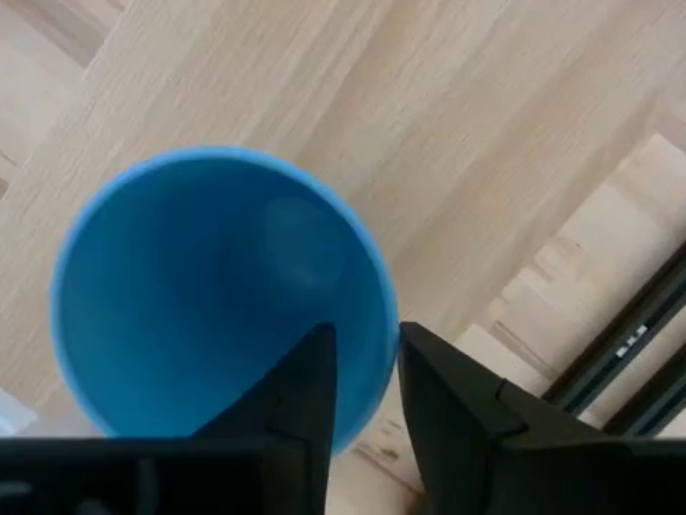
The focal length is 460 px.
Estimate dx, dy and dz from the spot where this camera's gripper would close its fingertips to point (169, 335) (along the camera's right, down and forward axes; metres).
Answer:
(-0.060, 0.004, 0.029)

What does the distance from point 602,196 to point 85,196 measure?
0.334 m

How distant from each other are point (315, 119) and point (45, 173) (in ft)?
0.395

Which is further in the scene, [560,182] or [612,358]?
[612,358]

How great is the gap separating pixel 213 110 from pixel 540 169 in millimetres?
138

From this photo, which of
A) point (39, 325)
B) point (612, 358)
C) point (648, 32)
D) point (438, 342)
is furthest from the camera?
point (612, 358)

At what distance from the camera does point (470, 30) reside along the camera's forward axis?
0.187 metres

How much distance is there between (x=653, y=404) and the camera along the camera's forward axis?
35.1 centimetres

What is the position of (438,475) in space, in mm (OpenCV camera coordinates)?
(17, 39, 83)

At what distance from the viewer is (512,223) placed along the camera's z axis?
7.79 inches

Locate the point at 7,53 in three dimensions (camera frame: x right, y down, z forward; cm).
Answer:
(-24.8, -15.1, 33.4)

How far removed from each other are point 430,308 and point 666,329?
0.256 m

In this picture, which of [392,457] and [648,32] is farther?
[392,457]

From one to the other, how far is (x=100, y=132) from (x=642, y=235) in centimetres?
35.9

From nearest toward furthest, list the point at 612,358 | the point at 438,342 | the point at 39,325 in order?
the point at 438,342, the point at 39,325, the point at 612,358

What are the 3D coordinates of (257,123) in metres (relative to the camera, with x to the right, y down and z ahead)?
(-0.036, -0.056, 0.194)

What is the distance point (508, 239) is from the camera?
199 mm

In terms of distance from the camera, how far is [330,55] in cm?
19.0

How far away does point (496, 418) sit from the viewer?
65 mm

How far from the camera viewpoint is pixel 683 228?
344 mm

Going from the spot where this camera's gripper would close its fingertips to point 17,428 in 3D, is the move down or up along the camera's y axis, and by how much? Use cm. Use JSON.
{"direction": "down", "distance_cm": 6.3}

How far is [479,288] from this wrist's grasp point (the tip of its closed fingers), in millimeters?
107

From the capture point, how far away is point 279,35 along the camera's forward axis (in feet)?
0.620

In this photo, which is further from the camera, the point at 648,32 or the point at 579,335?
the point at 579,335

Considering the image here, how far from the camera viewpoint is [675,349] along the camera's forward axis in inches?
14.04

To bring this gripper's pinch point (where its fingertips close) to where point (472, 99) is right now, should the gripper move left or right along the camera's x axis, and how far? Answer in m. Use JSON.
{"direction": "right", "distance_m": 0.046}

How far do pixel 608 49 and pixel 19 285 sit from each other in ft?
0.889
